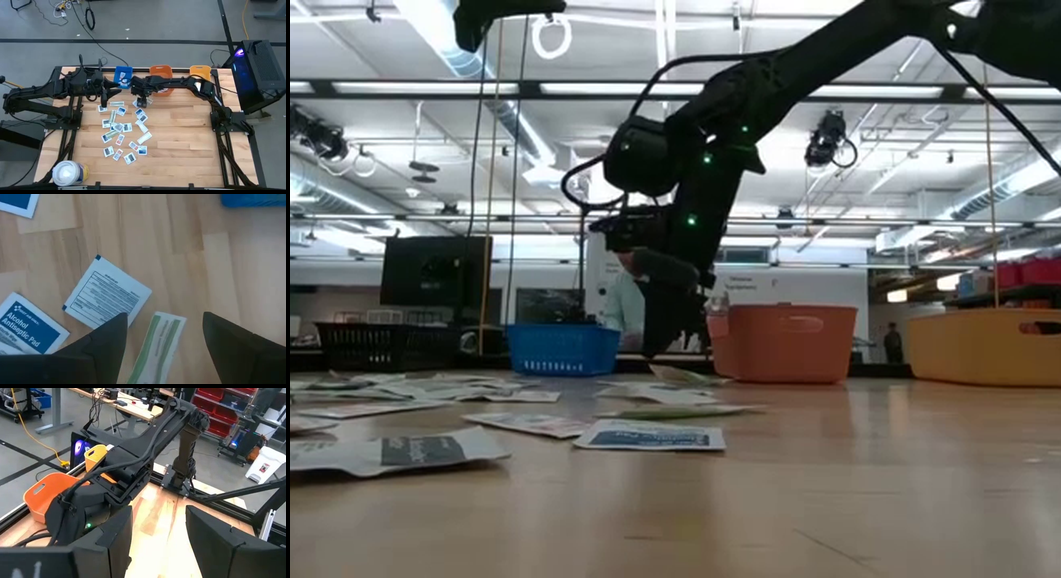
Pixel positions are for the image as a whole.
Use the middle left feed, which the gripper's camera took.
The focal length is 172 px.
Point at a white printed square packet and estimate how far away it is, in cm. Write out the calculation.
Pixel: (108, 299)
Endpoints: (78, 281), (135, 318)
Span in the image = √((135 - 78)² + (318 - 281)²) = 68 px
Actual span ≈ 5.1 cm
Depth = focal length · actual span / span in the image = 172 · 5.1 / 68 = 12.9 cm
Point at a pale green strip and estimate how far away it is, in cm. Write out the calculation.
Pixel: (157, 347)
Endpoints: (142, 346), (172, 356)
Span in the image = √((172 - 142)² + (356 - 346)²) = 32 px
Actual span ≈ 2.6 cm
Depth = focal length · actual span / span in the image = 172 · 2.6 / 32 = 14.0 cm
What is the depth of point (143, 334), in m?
0.14
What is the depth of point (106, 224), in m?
0.13
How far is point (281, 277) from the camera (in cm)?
14.8
